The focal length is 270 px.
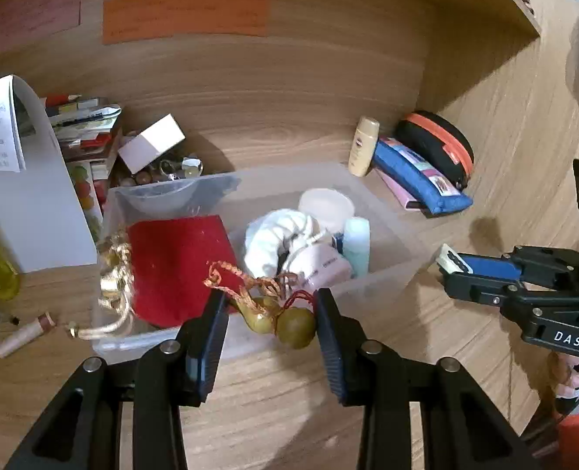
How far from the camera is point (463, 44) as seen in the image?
29.3 centimetres

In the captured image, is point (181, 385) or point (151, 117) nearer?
point (181, 385)

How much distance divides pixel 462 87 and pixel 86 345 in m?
0.60

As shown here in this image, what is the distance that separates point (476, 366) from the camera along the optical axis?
0.659 ft

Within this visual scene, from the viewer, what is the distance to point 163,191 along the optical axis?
0.23m

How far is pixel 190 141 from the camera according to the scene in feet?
1.09

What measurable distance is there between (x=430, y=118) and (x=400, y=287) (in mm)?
302

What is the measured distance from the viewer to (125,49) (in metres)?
0.21

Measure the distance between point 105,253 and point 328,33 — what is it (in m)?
0.38

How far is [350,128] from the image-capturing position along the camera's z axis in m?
0.43

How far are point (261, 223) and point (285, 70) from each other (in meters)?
0.25

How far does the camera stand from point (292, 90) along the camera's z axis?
1.129ft

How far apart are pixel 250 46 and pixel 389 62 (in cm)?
23.9

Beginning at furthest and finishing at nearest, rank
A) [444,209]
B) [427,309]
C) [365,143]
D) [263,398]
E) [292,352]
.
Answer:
1. [365,143]
2. [444,209]
3. [427,309]
4. [292,352]
5. [263,398]

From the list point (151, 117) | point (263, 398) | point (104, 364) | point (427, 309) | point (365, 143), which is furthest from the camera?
point (365, 143)

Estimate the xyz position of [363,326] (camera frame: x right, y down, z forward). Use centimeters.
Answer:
(6.9, 8.4, 23.2)

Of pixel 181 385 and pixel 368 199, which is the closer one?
pixel 181 385

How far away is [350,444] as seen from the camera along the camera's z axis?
0.15m

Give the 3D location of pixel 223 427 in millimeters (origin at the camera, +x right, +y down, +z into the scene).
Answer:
(-44, 137, 150)

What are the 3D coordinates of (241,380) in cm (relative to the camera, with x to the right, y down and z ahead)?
(-3.5, 11.1, 18.1)

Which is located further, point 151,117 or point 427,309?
point 151,117

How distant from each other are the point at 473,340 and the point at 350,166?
1.090 feet

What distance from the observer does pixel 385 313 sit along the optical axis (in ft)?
0.80
